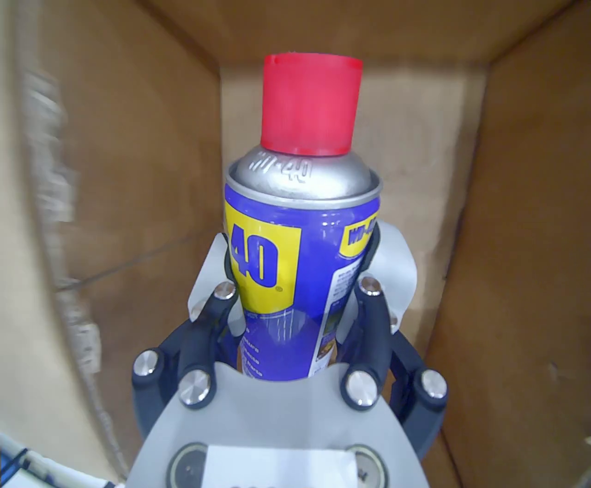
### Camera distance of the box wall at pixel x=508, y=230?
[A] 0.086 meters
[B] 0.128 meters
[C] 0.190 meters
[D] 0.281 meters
[B]

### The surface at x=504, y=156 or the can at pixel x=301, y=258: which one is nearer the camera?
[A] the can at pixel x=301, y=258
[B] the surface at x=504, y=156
[A]

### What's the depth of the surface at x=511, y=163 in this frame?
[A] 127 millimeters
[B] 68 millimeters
[A]

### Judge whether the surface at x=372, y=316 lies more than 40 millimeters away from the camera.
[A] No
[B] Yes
[B]

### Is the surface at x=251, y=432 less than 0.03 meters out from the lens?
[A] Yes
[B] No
[B]

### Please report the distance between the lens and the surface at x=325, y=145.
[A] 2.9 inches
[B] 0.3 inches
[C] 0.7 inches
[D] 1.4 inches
[A]

